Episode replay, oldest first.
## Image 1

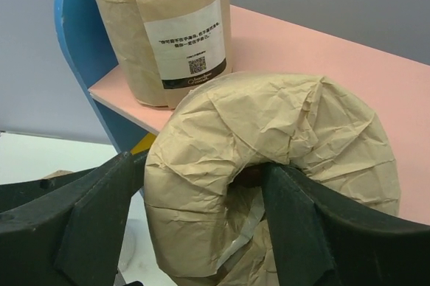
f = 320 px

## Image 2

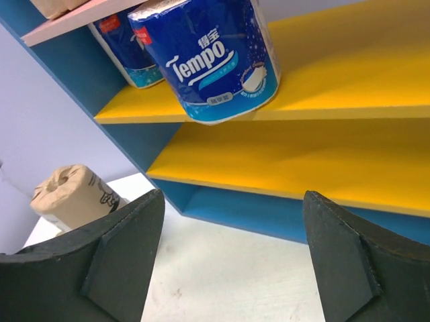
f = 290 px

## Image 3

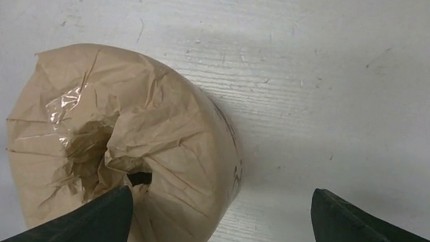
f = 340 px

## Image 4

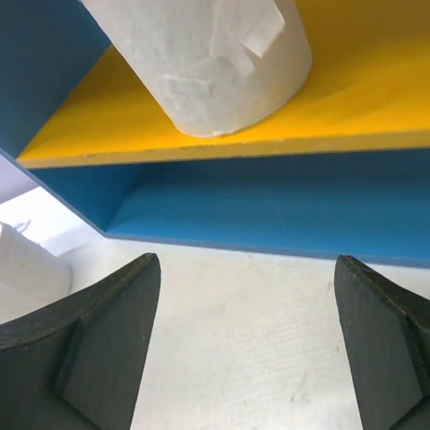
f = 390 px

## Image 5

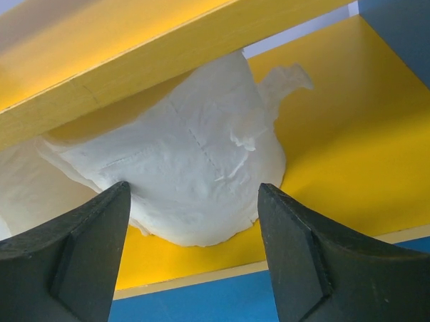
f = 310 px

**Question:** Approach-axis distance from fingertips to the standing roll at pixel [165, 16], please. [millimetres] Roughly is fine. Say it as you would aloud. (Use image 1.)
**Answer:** one hundred fifteen millimetres

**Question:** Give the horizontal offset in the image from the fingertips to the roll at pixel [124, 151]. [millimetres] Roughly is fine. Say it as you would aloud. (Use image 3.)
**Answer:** left by forty-two millimetres

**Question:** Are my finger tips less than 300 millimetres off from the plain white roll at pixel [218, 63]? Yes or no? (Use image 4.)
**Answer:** yes

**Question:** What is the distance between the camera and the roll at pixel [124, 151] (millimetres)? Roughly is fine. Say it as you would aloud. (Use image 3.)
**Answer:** one hundred forty-nine millimetres

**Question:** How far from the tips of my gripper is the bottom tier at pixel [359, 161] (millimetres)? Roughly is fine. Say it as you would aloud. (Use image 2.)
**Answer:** two hundred fifty-six millimetres

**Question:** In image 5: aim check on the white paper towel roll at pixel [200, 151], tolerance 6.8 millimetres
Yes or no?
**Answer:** no

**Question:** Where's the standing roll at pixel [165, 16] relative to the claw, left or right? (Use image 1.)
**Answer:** left

